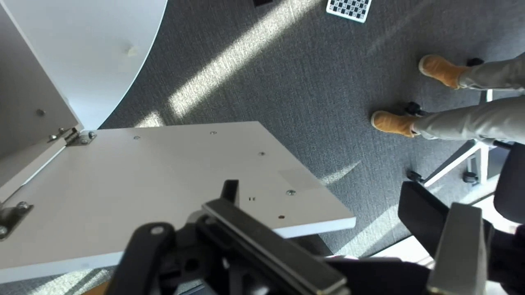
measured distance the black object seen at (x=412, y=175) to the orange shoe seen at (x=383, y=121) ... 44 cm
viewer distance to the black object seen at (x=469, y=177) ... 177 cm
